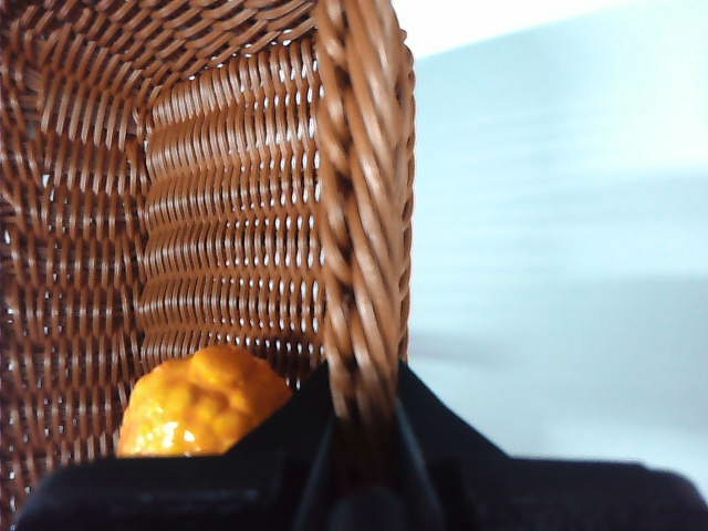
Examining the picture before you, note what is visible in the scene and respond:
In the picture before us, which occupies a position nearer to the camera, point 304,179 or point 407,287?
point 407,287

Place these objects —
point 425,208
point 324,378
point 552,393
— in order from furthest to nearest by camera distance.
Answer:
point 425,208 → point 552,393 → point 324,378

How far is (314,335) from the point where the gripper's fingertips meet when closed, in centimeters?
5.3

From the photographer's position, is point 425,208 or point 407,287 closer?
point 407,287

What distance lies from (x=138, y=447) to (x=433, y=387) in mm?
176

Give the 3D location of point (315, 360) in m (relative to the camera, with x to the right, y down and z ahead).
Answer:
(-0.016, 0.033, 0.172)

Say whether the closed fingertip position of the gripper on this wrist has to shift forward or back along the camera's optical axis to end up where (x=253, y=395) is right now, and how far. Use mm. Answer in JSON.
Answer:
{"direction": "forward", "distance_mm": 23}

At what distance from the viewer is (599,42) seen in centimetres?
28.8

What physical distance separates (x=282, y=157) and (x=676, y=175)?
19.4cm

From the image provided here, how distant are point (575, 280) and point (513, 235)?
0.043m

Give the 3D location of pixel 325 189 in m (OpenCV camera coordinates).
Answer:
(-0.007, -0.015, 0.098)

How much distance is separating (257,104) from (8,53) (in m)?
0.107

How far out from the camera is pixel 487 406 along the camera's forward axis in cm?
26.4

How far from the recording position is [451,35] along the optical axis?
349mm

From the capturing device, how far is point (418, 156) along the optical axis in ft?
1.097

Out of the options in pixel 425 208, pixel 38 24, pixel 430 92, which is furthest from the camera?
pixel 430 92

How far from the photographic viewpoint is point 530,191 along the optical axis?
0.935 feet

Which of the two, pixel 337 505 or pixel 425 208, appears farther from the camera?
pixel 425 208

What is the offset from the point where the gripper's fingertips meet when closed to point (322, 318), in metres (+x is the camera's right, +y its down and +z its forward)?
(-0.015, -0.011, 0.045)

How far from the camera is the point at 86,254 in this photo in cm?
22.3

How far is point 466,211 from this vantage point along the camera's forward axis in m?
0.303

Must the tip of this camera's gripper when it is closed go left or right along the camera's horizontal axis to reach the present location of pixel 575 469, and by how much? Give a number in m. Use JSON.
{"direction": "right", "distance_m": 0.023}

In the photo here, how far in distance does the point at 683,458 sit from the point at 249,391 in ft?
0.619

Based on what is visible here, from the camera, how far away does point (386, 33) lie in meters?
0.093

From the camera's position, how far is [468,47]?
0.338 metres

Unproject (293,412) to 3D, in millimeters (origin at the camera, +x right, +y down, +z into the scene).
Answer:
(-13, 28, 94)

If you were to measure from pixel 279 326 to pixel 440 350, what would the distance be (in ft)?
0.434
